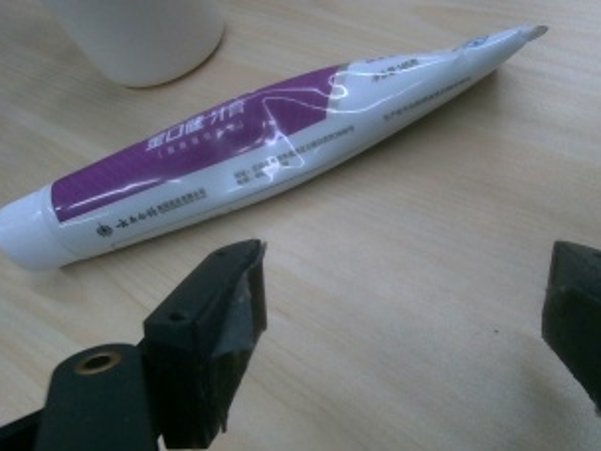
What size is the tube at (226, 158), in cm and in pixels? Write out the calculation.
Real size ~ 19.5 cm
Endpoints: (6, 253), (535, 26)
Size in the image = sqrt((535 - 6)**2 + (253 - 26)**2) = 576 px
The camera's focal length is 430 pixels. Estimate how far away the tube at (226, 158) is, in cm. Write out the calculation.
Distance from the camera = focal length * real size / size in the image = 430 * 19.5 / 576 = 14.6 cm
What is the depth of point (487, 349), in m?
0.12
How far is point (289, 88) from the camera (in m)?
0.15
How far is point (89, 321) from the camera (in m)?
0.15
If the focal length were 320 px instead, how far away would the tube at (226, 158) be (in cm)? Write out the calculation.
Distance from the camera = focal length * real size / size in the image = 320 * 19.5 / 576 = 10.8 cm
